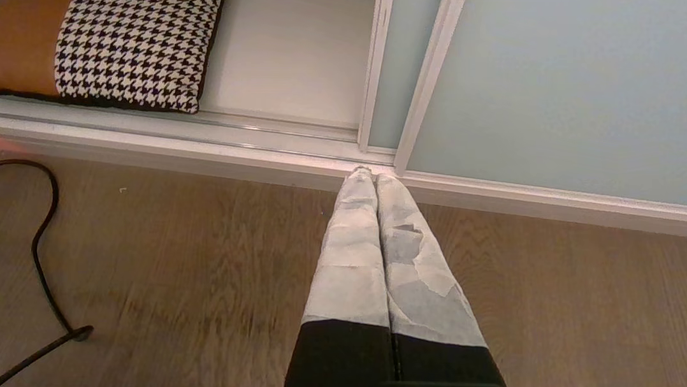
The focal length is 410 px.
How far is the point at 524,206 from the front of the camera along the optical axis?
30.27 inches

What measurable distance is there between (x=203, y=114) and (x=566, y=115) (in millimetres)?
599

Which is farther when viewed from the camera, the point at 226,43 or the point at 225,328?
the point at 226,43

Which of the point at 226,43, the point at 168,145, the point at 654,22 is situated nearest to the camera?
the point at 654,22

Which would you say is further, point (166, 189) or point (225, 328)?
point (166, 189)

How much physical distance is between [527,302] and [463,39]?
47.7 cm

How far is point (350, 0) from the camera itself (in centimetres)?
91.0

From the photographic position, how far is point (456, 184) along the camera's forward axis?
2.402ft

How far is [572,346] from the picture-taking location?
688 millimetres

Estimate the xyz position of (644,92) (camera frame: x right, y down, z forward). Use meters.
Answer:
(0.383, -0.129, 0.529)

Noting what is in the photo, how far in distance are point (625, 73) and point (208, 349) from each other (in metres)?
0.697

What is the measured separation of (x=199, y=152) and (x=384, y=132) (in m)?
0.329

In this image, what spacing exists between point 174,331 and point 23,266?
0.294 metres

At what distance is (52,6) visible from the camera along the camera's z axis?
69.3 cm

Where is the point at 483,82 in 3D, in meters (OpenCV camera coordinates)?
(0.179, -0.142, 0.534)

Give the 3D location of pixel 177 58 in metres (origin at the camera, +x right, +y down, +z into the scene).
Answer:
(-0.281, -0.229, 0.692)

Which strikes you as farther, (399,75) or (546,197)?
(546,197)

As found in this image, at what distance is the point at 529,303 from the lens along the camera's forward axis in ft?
2.349

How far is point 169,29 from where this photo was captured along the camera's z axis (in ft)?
2.315

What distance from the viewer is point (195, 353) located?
0.637 meters

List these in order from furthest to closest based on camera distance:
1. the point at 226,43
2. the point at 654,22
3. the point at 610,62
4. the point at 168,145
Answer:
the point at 226,43 → the point at 168,145 → the point at 610,62 → the point at 654,22

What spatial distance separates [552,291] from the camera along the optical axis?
729 millimetres

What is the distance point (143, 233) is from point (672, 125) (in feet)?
2.776
